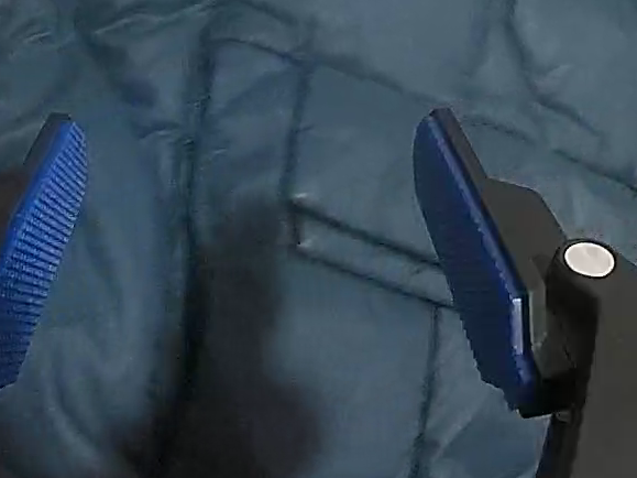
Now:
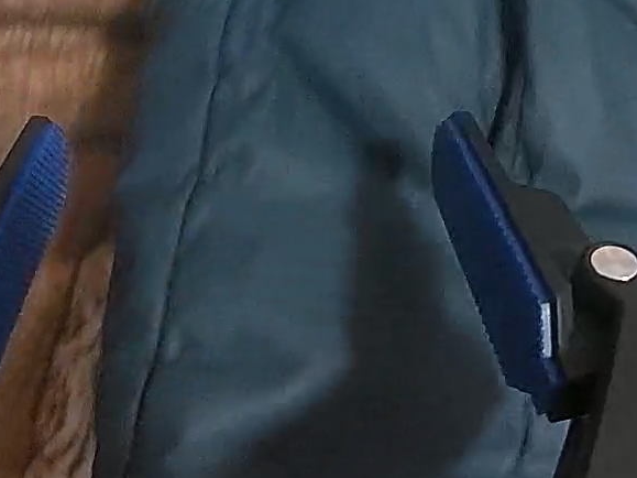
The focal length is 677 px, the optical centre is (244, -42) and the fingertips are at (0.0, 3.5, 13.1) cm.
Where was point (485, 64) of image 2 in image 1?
[149, 376]
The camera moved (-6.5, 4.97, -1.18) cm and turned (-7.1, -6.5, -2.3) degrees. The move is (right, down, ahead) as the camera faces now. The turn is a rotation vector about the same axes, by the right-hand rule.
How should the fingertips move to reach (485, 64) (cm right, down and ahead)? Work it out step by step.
Same point in image 1: (149, 376)
Lens distortion: too large to triangulate
Depth by eye ≈ 15.4 cm
Right of the camera ≈ 5.8 cm
Down from the camera ≈ 2.5 cm
From the fingertips = (right, down, depth) - fingertips = (5.8, 2.5, 15.4) - (0.0, 3.5, 13.1) = (5.8, -1.0, 2.3) cm
Between the fingers? no
